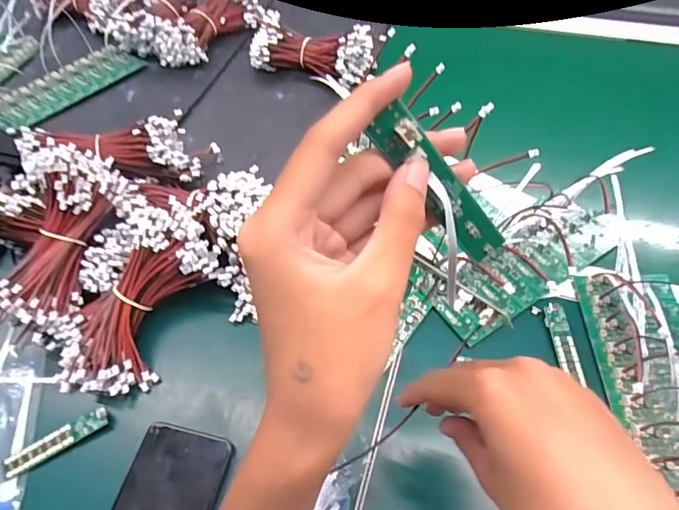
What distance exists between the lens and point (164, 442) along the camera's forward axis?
0.364m

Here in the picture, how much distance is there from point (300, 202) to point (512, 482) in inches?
5.39

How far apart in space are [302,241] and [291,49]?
0.514 metres

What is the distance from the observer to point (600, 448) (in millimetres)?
175

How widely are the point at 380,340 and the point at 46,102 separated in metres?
0.585

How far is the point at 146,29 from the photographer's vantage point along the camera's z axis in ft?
1.981

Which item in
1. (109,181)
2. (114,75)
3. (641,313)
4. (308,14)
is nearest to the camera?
(641,313)

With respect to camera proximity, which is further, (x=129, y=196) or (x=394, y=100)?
(x=129, y=196)

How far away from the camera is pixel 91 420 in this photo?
14.64 inches

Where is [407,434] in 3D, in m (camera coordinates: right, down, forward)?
(0.055, 0.144, 0.371)

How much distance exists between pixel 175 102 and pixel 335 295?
51.4 centimetres

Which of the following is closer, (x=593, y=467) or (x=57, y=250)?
(x=593, y=467)

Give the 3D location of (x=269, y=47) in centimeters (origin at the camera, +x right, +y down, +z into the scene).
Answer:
(-9.1, -26.8, 59.9)

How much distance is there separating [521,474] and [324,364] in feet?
0.302

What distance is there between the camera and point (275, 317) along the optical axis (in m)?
0.165

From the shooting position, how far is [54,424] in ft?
1.255

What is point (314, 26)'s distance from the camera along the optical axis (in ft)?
2.339

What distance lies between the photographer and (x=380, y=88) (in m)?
0.165

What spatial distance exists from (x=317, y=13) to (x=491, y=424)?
2.260 ft

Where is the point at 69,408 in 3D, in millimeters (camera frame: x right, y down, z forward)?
(-229, 130, 392)

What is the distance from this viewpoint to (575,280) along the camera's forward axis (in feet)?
1.397

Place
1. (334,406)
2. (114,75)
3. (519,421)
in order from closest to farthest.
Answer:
(334,406) → (519,421) → (114,75)

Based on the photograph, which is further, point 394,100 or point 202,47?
point 202,47
